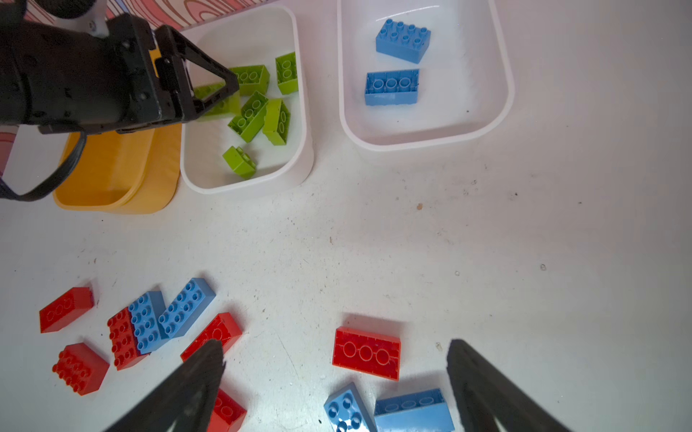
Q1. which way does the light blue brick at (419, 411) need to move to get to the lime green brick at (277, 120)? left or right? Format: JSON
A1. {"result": "left"}

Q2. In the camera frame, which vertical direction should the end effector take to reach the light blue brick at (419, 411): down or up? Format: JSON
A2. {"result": "down"}

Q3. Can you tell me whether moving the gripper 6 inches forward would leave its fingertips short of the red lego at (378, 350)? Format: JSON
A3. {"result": false}

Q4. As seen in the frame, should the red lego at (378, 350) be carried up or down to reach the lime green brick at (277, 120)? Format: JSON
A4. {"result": "up"}

